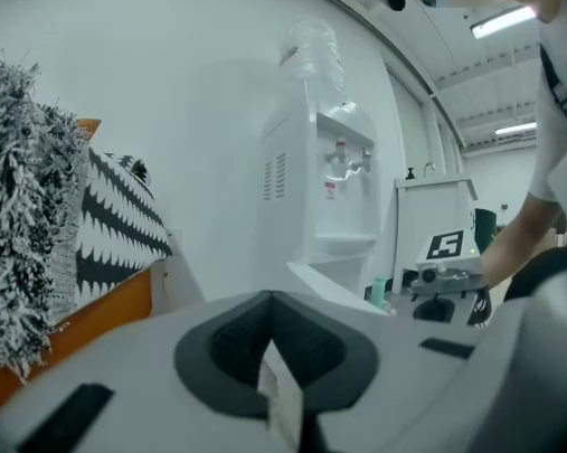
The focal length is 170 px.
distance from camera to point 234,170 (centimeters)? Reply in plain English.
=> In this image, the depth of point 234,170 is roughly 57.7 cm.
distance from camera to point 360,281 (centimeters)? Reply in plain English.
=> In this image, the depth of point 360,281 is roughly 52.5 cm.
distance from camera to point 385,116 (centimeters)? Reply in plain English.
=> In this image, the depth of point 385,116 is roughly 106.1 cm.
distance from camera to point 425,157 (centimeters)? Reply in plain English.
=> In this image, the depth of point 425,157 is roughly 193.9 cm.
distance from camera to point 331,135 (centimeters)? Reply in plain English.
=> In this image, the depth of point 331,135 is roughly 41.0 cm.
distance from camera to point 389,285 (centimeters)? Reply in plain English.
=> In this image, the depth of point 389,285 is roughly 111.7 cm.
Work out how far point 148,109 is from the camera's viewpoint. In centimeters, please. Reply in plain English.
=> In camera coordinates, point 148,109 has a depth of 41.2 cm.
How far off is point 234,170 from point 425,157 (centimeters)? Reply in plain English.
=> The distance separating point 425,157 and point 234,170 is roughly 274.6 cm.
